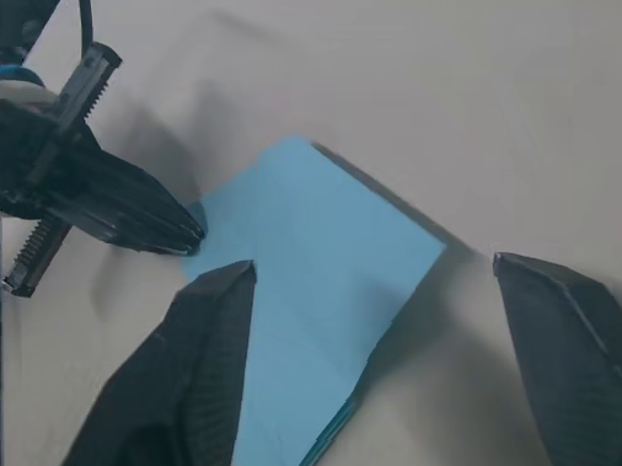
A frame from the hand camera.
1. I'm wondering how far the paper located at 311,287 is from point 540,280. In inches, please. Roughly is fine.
3
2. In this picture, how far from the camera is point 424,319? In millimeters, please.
119
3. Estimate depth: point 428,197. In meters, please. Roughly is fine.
0.13
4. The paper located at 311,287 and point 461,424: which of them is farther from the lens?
paper located at 311,287
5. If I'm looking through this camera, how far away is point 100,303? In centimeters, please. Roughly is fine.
22
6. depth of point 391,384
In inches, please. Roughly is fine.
5
